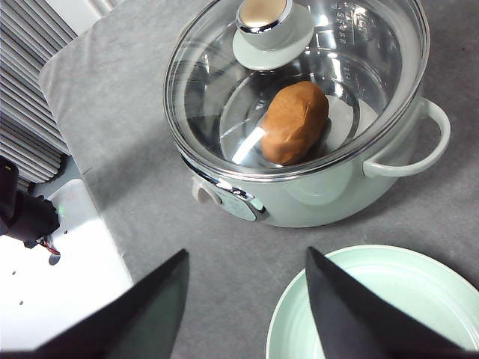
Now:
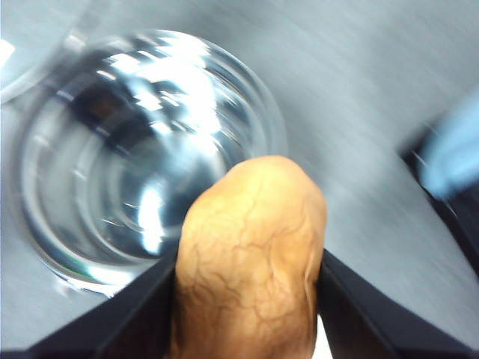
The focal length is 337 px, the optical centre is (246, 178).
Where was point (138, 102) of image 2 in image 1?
hidden
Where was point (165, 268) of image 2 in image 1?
on the gripper
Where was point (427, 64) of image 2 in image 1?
out of view
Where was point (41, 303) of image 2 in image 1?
[177, 229]
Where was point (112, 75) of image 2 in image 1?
hidden
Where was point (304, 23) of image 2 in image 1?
out of view
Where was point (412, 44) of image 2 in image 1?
out of view
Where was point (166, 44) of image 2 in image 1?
out of view
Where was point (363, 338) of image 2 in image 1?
on the gripper
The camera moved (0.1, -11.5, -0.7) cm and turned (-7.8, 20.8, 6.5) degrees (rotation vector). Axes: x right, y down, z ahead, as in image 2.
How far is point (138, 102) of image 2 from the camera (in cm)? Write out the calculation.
Same point in image 1: hidden, so can't triangulate
Estimated depth ≈ 38.1 cm
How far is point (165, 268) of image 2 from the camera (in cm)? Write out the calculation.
Same point in image 1: it moves with the camera, so can't triangulate
Estimated depth ≈ 10.6 cm
